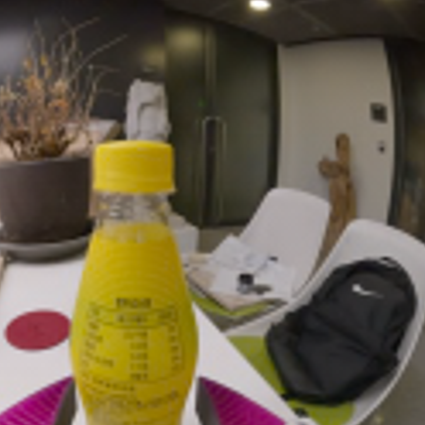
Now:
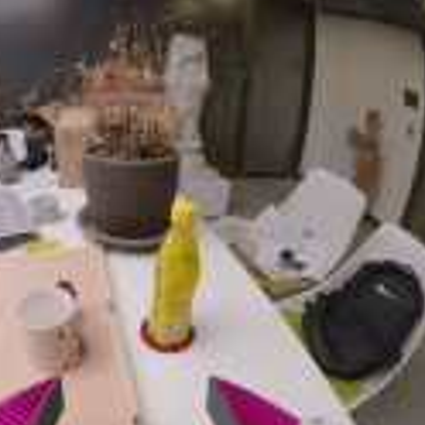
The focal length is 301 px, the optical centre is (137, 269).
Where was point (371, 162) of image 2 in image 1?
[345, 189]
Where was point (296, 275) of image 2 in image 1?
[258, 299]
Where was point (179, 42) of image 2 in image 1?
[137, 88]
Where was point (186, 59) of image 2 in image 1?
[145, 105]
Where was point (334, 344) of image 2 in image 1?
[307, 364]
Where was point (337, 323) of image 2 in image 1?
[309, 340]
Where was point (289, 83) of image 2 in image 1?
[256, 125]
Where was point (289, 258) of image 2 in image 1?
[249, 282]
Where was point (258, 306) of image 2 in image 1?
hidden
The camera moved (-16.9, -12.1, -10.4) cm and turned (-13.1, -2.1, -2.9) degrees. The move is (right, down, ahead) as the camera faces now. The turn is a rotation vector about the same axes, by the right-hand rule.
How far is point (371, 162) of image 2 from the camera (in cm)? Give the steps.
Match in image 1: (345, 189)
Lens distortion: too large to triangulate
Depth ~ 221.5 cm
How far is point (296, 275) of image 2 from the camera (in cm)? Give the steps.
Match in image 1: (258, 299)
Lens distortion: too large to triangulate
Depth ~ 105.9 cm
